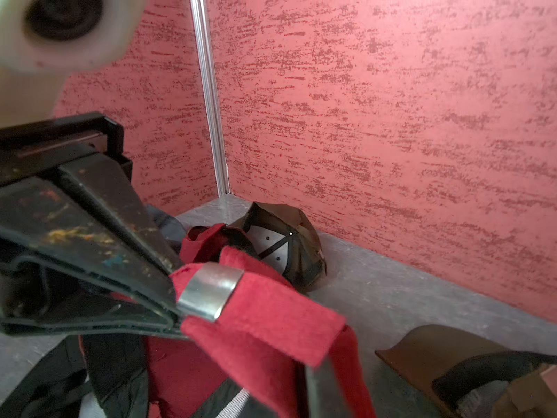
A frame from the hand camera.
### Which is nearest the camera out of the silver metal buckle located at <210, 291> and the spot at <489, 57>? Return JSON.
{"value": "silver metal buckle located at <210, 291>"}

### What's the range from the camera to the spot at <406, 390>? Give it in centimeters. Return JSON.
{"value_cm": 34}

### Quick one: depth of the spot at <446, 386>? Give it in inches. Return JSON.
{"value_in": 12}

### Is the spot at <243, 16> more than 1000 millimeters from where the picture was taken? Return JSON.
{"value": false}

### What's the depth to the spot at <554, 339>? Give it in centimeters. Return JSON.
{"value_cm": 38}

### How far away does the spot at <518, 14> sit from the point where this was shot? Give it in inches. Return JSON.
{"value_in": 12}

